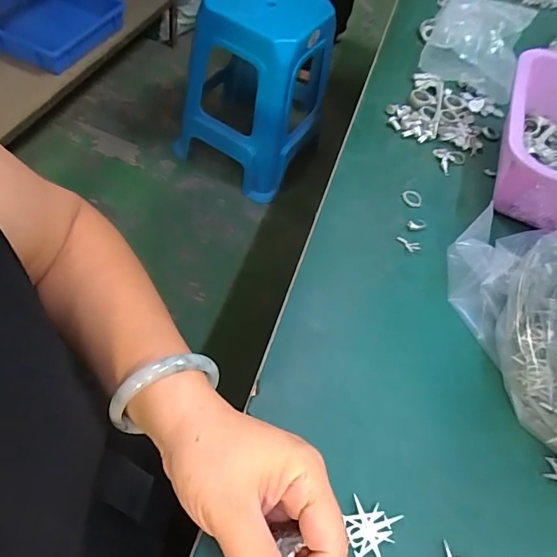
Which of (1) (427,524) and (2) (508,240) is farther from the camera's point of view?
(2) (508,240)

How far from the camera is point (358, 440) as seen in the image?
0.302 metres

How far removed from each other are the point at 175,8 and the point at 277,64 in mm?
824

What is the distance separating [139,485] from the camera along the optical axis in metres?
0.297

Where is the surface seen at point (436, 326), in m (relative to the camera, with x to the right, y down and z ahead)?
(0.135, 0.042, 0.376)

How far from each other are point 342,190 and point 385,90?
0.622 ft

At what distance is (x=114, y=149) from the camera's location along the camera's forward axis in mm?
1413

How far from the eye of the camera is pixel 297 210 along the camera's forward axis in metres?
1.331

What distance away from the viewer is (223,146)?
4.355ft

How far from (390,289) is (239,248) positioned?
2.930 feet

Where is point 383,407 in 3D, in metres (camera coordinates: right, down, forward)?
(0.077, 0.096, 0.320)

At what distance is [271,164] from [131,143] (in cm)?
50.2

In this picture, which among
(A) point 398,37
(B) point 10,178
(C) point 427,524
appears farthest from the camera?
(A) point 398,37

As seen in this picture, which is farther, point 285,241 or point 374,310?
point 285,241

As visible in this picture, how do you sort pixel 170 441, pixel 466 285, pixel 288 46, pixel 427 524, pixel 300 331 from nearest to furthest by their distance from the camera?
pixel 170 441 < pixel 427 524 < pixel 300 331 < pixel 466 285 < pixel 288 46

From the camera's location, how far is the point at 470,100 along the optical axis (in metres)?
0.565

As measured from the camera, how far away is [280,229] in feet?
4.236

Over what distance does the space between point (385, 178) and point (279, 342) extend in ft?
0.751

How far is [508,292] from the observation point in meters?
0.392

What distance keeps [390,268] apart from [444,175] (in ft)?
0.512

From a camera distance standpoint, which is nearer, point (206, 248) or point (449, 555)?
point (449, 555)

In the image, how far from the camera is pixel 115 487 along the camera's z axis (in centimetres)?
27.7

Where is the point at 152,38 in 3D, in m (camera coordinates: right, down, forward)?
(-0.520, -0.985, 1.734)
